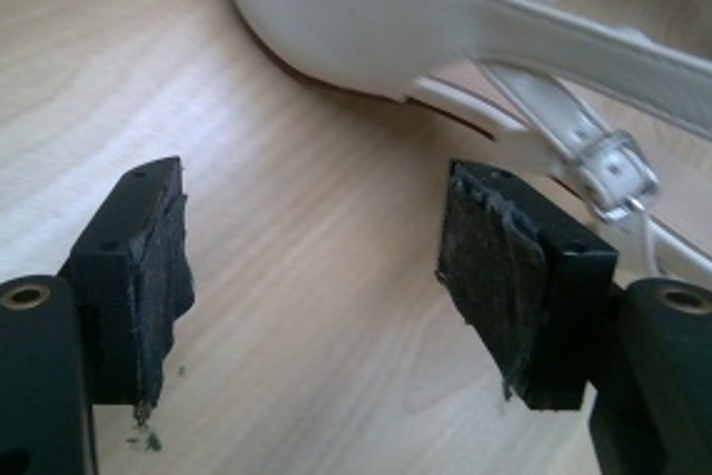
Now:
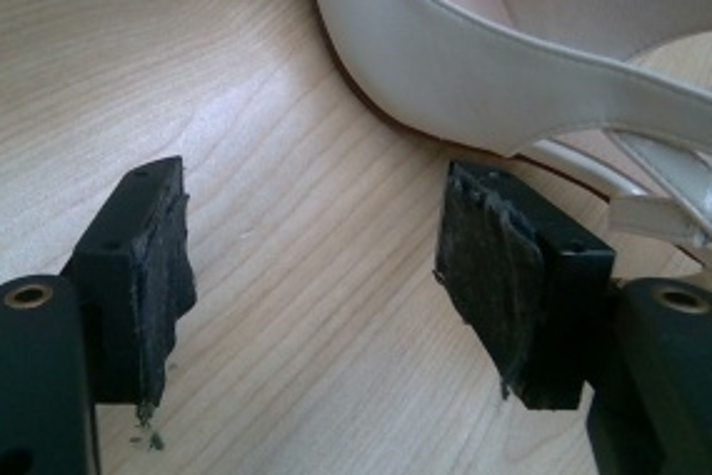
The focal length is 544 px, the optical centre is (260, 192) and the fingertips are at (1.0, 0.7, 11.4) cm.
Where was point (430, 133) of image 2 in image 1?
[329, 82]
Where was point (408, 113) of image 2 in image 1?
[306, 63]
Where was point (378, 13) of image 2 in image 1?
out of view
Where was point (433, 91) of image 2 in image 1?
[325, 37]
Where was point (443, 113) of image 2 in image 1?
[335, 59]
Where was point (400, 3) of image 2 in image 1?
out of view
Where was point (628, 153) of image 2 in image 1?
[494, 83]
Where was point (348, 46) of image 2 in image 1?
out of view
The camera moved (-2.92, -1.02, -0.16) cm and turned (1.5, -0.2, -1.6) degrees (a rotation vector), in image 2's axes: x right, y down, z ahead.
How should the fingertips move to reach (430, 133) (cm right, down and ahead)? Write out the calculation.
Same point in image 1: (329, 82)
Lens distortion: small
Corrected for the turn = (329, 82) rotated by (-1.5, 0.2, 1.6) degrees = (333, 99)
Shift in x = 333 - 430 = -97 px
Pixels from centre = 333 - 260 = 73 px
Depth = (focal length × move right - pixels from centre × move ahead) / shift = (544 × (-2.92) - 73 × (-0.16)) / (-97) = (-1588.48 - (-11.68)) / (-97) = -1576.8 / (-97) = 16.3 cm
Right of the camera = (x - centre x) × depth / focal length = (430 - 260) × 16.3 / 544 = 5.1 cm
Down from the camera = (y - centre y) × depth / focal length = (133 - 192) × 16.3 / 544 = -1.8 cm
From the fingertips = (right, down, depth) - fingertips = (5.1, -1.8, 16.3) - (1.0, 0.7, 11.4) = (4.1, -2.5, 4.9) cm
Would the fingertips close on that exact spot? no
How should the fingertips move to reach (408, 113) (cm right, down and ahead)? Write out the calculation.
Same point in image 1: (306, 63)
Lens distortion: small
Corrected for the turn = (306, 63) rotated by (-1.5, 0.2, 1.6) degrees = (311, 79)
Shift in x = 311 - 408 = -97 px
Pixels from centre = 311 - 260 = 51 px
Depth = (focal length × move right - pixels from centre × move ahead) / shift = (544 × (-2.92) - 51 × (-0.16)) / (-97) = (-1588.48 - (-8.16)) / (-97) = -1580.32 / (-97) = 16.3 cm
Right of the camera = (x - centre x) × depth / focal length = (408 - 260) × 16.3 / 544 = 4.4 cm
Down from the camera = (y - centre y) × depth / focal length = (113 - 192) × 16.3 / 544 = -2.4 cm
From the fingertips = (right, down, depth) - fingertips = (4.4, -2.4, 16.3) - (1.0, 0.7, 11.4) = (3.4, -3.1, 4.9) cm
Would the fingertips close on that exact spot? no
